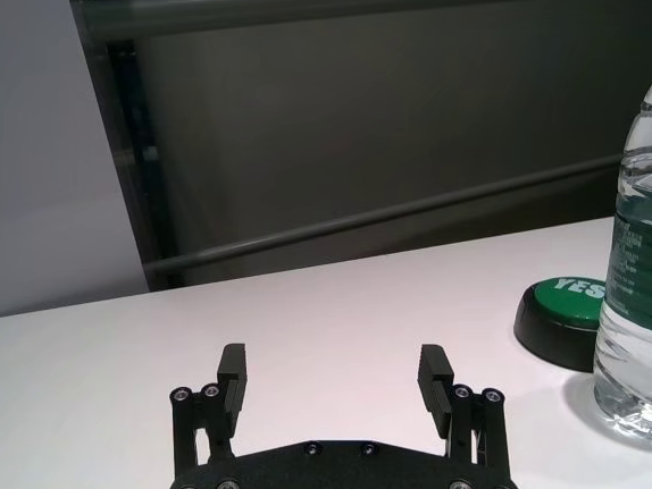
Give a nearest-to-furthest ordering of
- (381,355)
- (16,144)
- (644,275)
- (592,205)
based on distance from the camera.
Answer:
(644,275) < (381,355) < (16,144) < (592,205)

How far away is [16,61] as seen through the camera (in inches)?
16.24

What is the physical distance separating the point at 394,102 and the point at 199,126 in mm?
324

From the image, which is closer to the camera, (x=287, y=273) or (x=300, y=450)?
(x=300, y=450)

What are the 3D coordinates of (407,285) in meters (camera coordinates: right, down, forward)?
(0.080, 0.040, 0.445)

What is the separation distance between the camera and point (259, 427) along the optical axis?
28.4 cm

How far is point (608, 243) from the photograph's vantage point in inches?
19.02

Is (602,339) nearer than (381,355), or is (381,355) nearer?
(602,339)

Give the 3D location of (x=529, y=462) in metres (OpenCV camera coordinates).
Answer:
(0.107, 0.115, 0.238)

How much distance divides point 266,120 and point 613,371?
0.56 metres

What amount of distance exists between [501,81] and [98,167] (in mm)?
696

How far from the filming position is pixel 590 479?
0.23 metres

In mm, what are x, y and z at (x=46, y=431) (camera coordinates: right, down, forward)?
(-194, 130, 301)

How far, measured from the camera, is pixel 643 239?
0.679 feet

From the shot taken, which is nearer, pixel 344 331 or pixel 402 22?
pixel 344 331

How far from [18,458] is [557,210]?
1.07 meters

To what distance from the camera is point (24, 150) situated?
1.450ft

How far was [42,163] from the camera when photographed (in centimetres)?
45.3

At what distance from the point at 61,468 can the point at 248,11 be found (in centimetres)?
55.6

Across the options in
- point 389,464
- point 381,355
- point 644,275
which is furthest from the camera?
point 381,355

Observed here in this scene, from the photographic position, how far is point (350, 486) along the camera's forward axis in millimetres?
97

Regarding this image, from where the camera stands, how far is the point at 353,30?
66.8 centimetres

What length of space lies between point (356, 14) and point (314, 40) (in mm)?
75
